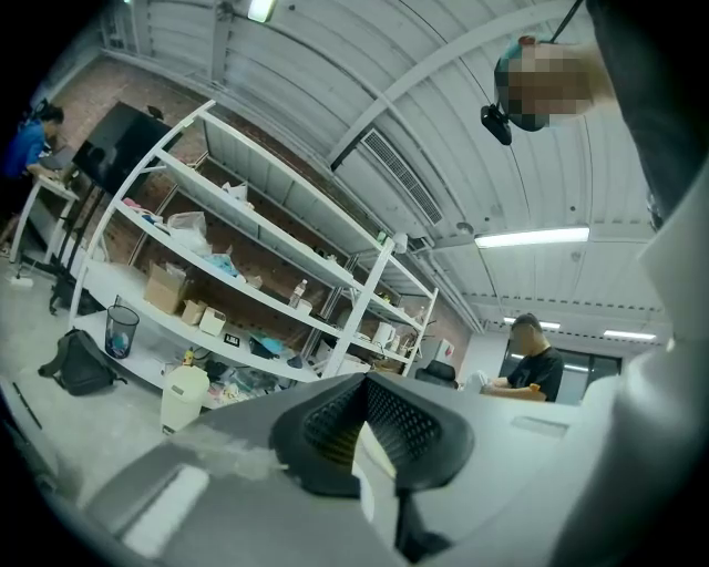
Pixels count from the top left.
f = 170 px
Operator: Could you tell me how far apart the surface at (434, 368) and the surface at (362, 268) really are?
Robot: around 1.47 m
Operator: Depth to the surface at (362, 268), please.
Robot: around 2.12 m
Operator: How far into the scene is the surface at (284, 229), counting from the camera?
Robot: around 1.57 m
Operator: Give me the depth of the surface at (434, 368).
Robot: around 1.69 m
